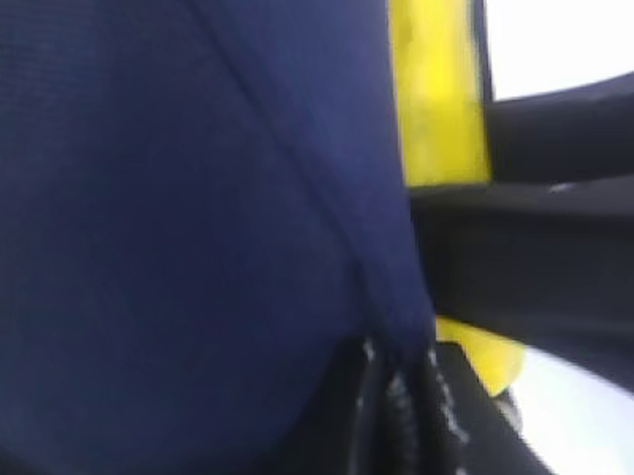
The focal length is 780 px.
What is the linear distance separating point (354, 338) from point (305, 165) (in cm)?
2.6

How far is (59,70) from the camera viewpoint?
113mm

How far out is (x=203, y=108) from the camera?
11.2 cm

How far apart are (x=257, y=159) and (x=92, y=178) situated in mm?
24

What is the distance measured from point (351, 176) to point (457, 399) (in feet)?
0.116

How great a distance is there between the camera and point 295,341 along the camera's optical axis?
11.7cm

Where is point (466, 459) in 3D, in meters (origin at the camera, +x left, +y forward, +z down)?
(-0.016, 0.084, 0.024)

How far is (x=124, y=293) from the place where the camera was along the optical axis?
4.70 inches

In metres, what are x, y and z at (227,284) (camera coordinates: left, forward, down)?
(0.013, 0.117, 0.007)

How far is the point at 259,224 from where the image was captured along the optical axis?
11.4cm

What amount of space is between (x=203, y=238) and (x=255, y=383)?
0.076 feet

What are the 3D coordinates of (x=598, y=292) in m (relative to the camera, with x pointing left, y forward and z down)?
(-0.043, 0.118, 0.008)

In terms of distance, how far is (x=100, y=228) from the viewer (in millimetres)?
118

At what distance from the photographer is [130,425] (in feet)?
0.404

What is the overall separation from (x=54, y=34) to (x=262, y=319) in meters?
0.050

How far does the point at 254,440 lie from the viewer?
0.401ft

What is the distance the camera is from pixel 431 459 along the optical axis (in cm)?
9.2
